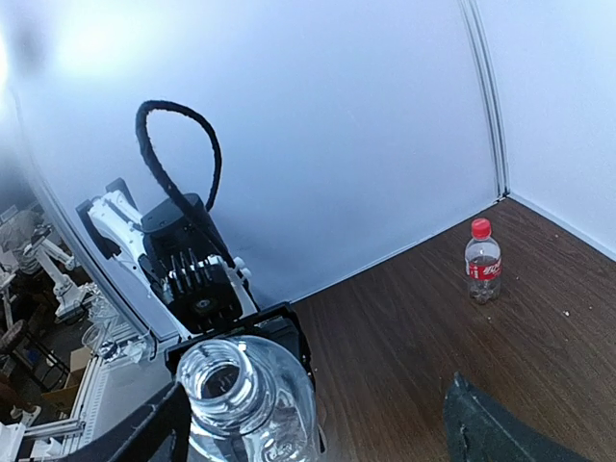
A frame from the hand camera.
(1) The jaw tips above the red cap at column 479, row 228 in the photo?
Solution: No.
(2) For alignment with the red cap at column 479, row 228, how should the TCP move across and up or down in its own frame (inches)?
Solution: The sideways and vertical offset from the gripper's axis to the red cap at column 479, row 228 is 9.9 in right and 3.7 in down.
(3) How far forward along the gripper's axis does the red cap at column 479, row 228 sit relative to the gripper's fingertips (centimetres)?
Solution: Only counting the approach direction, the red cap at column 479, row 228 is forward of the fingertip plane by 35.6 cm.
